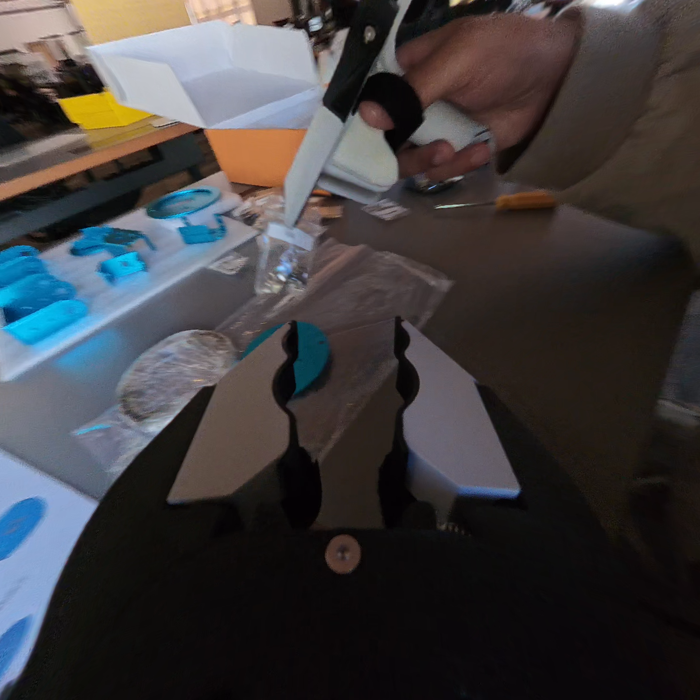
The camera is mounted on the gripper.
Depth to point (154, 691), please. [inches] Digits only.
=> 1.5
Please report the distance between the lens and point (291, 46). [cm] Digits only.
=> 64.9
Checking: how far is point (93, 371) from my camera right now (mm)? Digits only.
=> 274
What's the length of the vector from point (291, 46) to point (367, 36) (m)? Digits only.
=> 0.733
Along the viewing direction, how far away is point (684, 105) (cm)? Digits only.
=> 18.4
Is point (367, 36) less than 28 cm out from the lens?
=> yes
